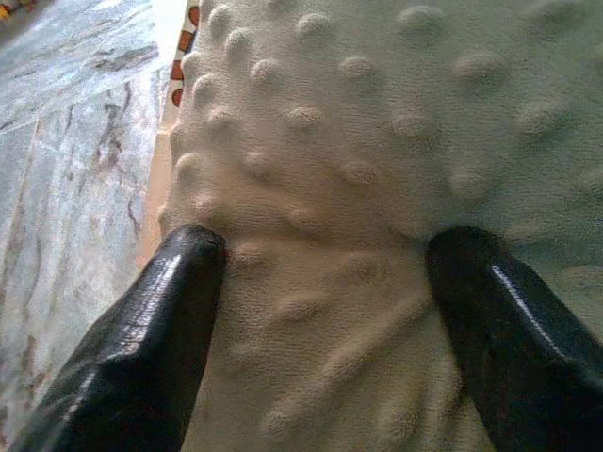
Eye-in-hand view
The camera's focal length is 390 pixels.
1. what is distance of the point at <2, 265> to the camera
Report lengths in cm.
Around 63.0 cm.
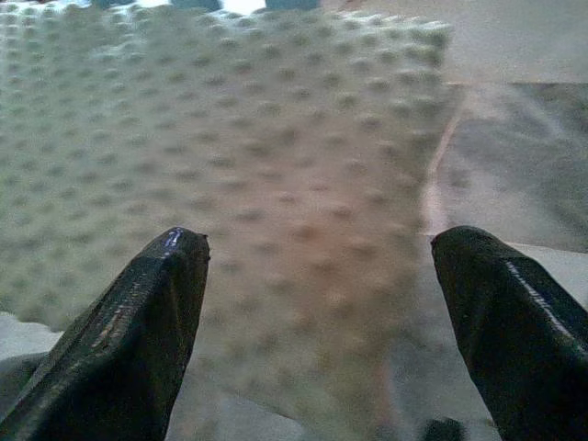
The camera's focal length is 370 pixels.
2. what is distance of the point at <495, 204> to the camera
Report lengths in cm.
Around 55.3 cm.
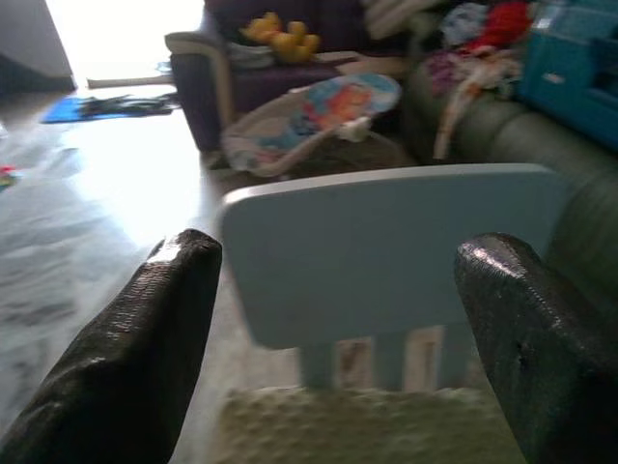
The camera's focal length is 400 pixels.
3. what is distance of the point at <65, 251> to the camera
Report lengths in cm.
Around 114.2 cm.
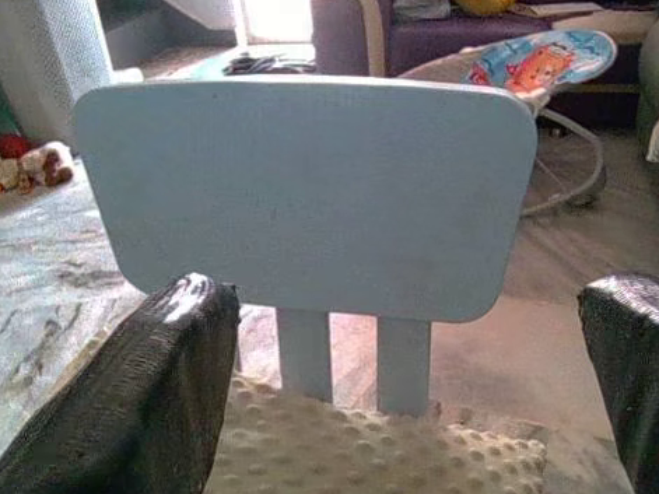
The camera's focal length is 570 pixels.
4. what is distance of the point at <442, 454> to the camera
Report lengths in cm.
Around 38.8 cm.
